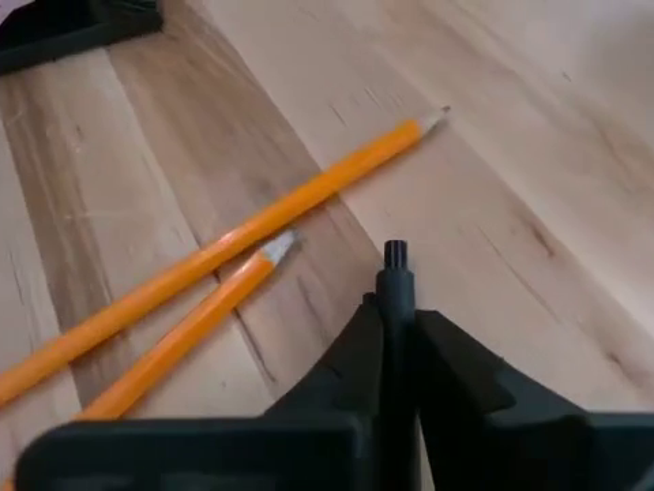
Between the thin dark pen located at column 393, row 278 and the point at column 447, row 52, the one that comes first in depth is the thin dark pen located at column 393, row 278.
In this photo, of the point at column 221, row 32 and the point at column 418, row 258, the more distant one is the point at column 221, row 32.
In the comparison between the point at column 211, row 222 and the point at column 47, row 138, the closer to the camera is the point at column 211, row 222.
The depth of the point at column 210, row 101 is 6.2 inches.
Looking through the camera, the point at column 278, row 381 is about 4.4 inches away.
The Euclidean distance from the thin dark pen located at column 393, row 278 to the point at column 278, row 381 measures 1.5 inches.
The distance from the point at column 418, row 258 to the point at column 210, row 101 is 3.6 inches.
